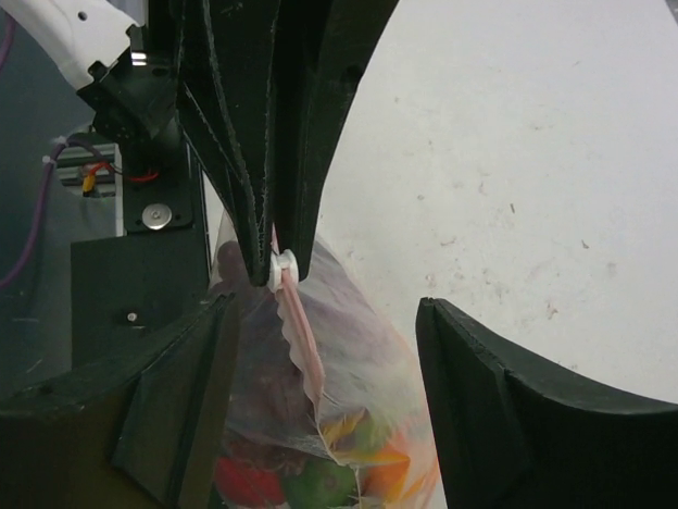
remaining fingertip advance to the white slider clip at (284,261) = 2.5cm
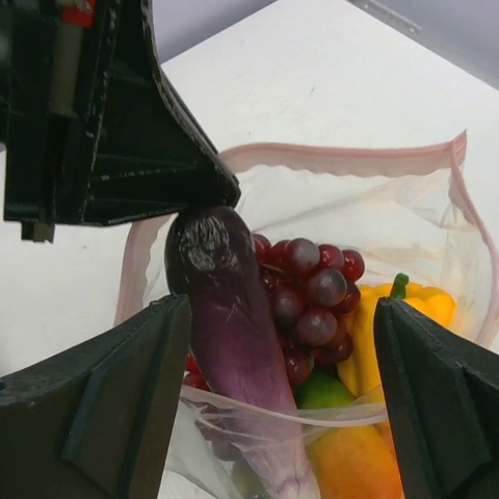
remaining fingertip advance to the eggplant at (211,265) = 3.4cm
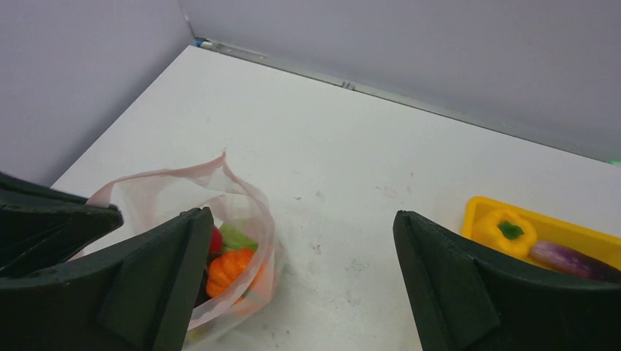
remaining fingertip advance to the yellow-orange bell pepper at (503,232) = 13.0cm
